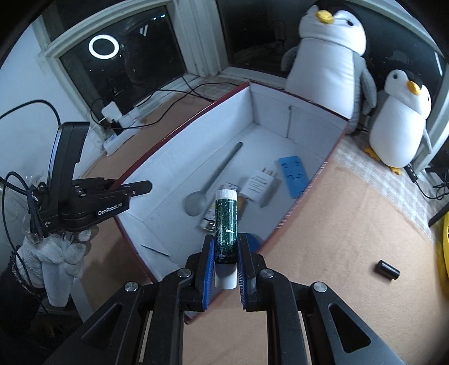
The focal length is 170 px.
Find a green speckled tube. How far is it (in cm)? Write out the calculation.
Location: (225, 196)
Opposite edges: (215, 238), (236, 239)
Size in the image = sqrt((236 - 215)^2 + (239 - 238)^2) = 21 px
Physical size: about 1.4 cm
Depth = focal length * physical size / size in the image = 170 * 1.4 / 21 = 11.3 cm
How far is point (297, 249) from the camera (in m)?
0.216
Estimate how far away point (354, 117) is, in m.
0.248
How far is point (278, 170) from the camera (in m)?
0.281
